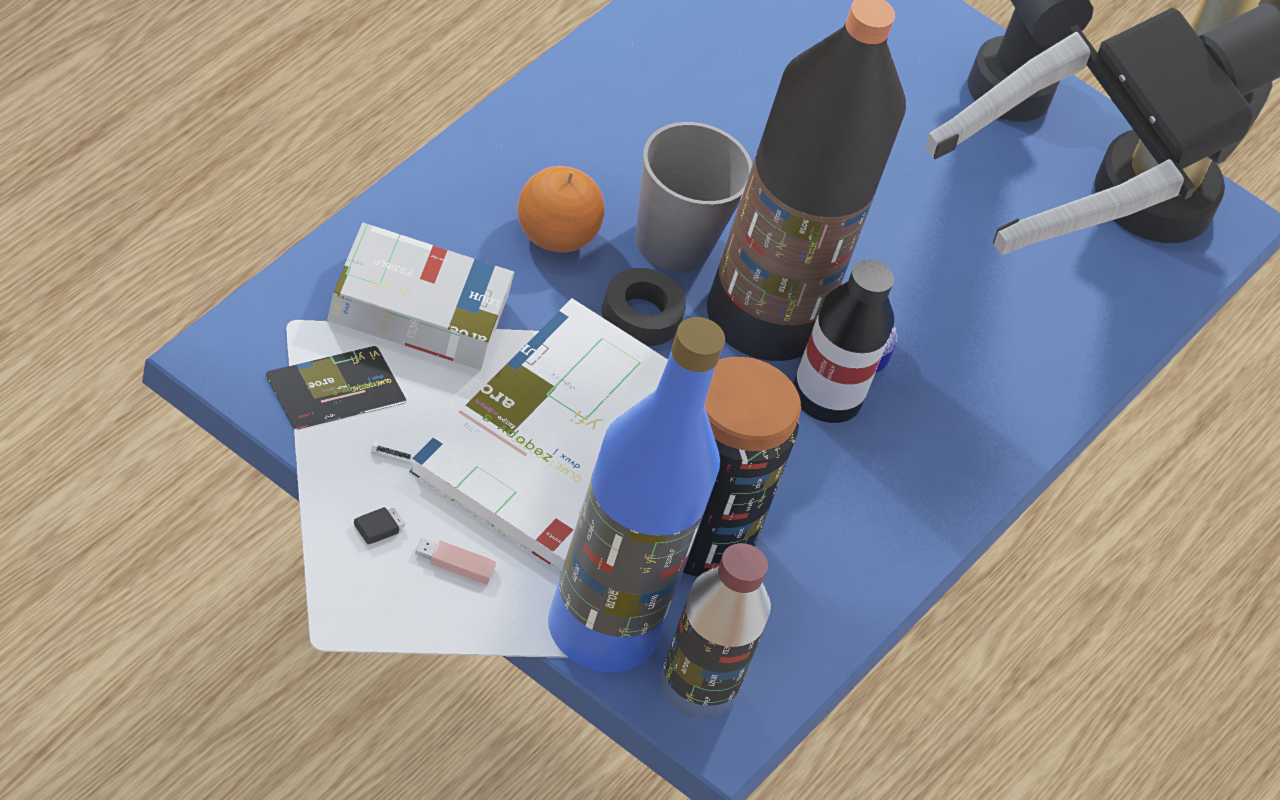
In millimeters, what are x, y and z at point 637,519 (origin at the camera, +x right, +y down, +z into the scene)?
(-2, 76, 2303)

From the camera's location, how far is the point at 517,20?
12.849 ft

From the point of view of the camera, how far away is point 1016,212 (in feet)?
9.152

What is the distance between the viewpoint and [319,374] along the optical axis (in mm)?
2537

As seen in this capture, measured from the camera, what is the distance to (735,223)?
2.588 m

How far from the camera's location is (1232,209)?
2.842m

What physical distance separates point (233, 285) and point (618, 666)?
1264 mm

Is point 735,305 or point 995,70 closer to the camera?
point 735,305

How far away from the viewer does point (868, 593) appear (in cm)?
251.7

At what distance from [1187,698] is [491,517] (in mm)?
1220

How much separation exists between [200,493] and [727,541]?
3.498 ft

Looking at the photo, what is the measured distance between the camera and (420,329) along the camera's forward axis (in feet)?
8.382

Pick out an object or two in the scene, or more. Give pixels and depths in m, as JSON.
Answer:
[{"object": "box", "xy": [420, 296], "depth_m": 2.562}, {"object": "bolt", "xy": [389, 450], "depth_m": 2.500}]

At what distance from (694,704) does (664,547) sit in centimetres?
13.6

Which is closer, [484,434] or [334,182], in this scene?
[484,434]

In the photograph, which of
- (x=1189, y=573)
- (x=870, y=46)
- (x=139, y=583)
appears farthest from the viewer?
(x=1189, y=573)

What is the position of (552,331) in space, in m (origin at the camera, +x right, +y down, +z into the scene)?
(-0.062, -0.049, 2.589)

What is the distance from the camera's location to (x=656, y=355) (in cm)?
259.5
